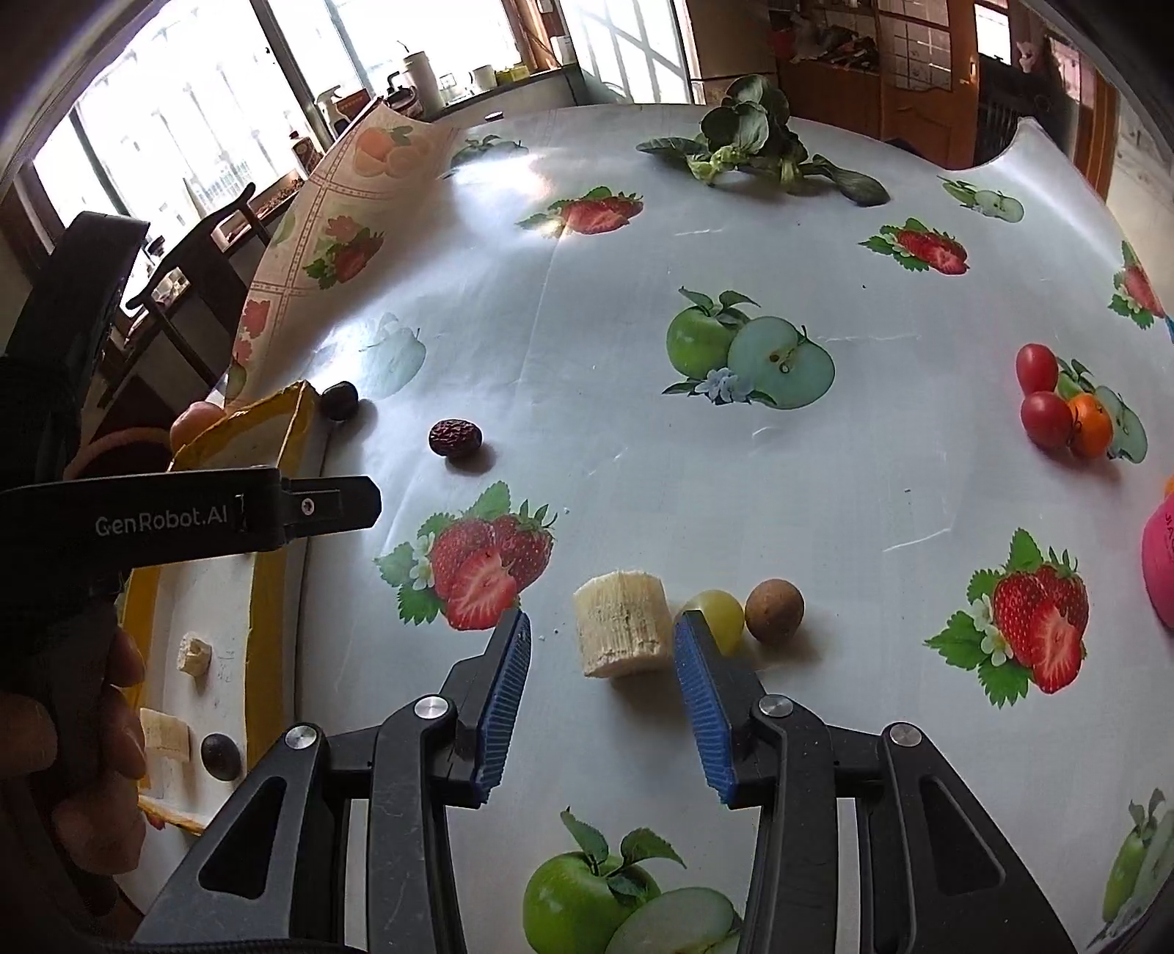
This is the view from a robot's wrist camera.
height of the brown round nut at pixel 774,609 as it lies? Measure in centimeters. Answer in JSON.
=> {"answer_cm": 1.9}
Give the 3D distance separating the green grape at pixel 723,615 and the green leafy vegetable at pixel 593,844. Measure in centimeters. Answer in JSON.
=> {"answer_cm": 9.4}
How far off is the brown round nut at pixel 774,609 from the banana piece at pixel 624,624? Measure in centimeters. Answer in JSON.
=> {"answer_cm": 5.0}
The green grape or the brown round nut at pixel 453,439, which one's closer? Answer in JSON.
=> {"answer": "green grape"}
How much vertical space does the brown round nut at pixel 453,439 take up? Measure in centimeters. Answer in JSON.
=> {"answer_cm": 1.9}
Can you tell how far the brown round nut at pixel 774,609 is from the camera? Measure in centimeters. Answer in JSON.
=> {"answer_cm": 14.0}
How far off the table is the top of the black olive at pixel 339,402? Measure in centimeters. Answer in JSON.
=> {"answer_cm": 2.8}
